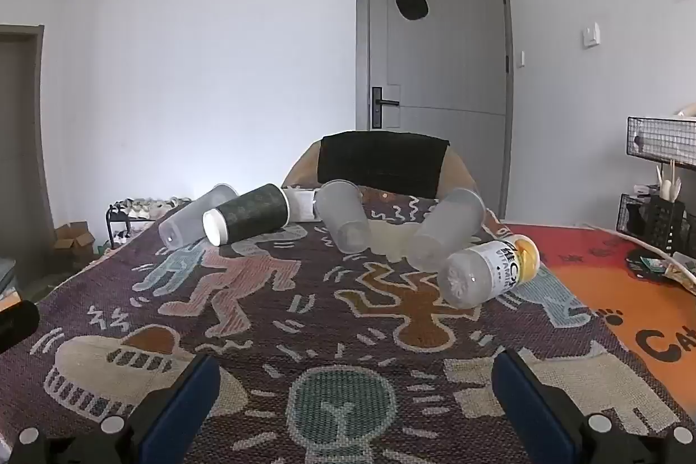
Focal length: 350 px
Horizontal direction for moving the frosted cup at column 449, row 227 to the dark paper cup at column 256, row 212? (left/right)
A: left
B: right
A
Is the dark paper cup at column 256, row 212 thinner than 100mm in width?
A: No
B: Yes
B
